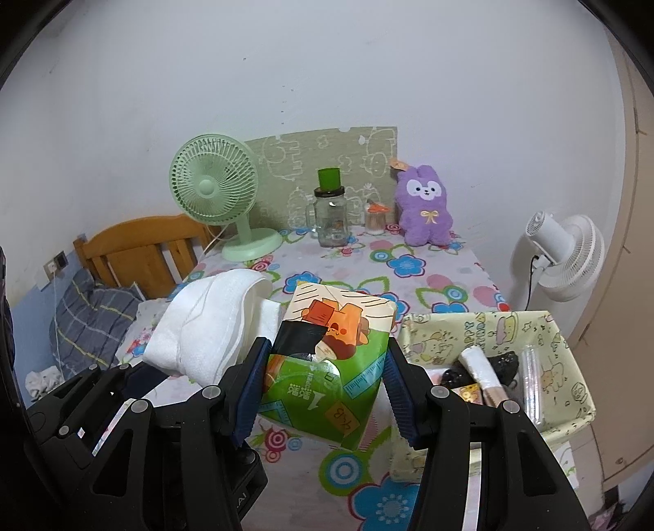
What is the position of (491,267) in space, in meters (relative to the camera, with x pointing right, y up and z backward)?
(0.588, 0.043, -0.748)

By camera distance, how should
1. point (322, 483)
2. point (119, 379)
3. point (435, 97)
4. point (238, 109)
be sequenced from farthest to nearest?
point (238, 109), point (435, 97), point (322, 483), point (119, 379)

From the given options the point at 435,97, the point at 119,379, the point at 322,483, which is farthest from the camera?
the point at 435,97

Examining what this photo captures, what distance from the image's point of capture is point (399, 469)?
14.6cm

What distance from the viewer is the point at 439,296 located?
41.7 centimetres

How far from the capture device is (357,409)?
9.1 cm

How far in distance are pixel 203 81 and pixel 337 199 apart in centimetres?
55.2

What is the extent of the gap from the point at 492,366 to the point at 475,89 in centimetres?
69.7

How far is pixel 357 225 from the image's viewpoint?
715 mm

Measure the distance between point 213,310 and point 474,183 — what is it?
75.6 centimetres

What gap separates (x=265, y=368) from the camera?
0.103 metres

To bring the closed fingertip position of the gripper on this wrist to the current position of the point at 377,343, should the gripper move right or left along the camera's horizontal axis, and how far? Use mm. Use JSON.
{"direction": "right", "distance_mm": 22}

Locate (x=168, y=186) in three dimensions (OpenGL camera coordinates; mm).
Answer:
(-529, 318, -689)

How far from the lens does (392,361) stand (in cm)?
9.8

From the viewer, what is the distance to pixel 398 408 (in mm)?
85

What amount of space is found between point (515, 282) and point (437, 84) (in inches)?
29.40

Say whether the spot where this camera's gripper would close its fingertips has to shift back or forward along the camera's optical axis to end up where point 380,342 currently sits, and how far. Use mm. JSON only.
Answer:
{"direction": "back", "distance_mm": 23}

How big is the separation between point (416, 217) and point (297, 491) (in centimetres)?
57.2

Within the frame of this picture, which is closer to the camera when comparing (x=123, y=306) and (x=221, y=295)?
(x=221, y=295)

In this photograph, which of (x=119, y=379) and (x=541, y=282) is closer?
(x=119, y=379)

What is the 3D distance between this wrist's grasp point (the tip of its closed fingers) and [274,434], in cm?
19.5

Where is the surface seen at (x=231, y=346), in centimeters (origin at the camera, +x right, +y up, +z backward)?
(-4.4, -3.2, -11.1)

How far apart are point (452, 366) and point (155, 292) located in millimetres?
1113

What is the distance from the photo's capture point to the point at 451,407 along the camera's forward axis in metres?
0.067

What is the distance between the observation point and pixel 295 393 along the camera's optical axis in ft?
0.312

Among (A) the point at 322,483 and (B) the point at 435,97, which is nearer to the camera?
(A) the point at 322,483

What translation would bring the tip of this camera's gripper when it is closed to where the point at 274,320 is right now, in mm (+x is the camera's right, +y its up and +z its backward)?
(-28, 15, -1)
